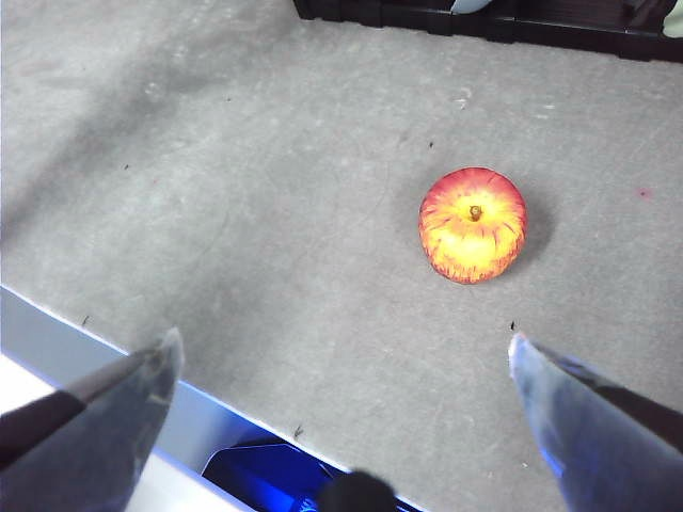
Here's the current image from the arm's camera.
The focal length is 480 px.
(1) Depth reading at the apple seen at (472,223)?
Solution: From the look of it, the apple seen at (472,223) is 11.7 inches from the camera.
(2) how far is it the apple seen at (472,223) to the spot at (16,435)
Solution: The 3D distance between the apple seen at (472,223) and the spot at (16,435) comes to 10.2 inches.
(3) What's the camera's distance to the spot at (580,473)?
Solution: The range from the camera to the spot at (580,473) is 4.0 inches.
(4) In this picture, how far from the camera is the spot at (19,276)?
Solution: The z-distance from the camera to the spot at (19,276) is 18.1 inches.
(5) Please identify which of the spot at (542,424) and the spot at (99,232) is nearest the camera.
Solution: For the spot at (542,424) versus the spot at (99,232), closer to the camera is the spot at (542,424).
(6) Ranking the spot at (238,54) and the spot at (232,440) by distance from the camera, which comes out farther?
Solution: Seen from the camera, of the spot at (238,54) and the spot at (232,440) the further one is the spot at (232,440).
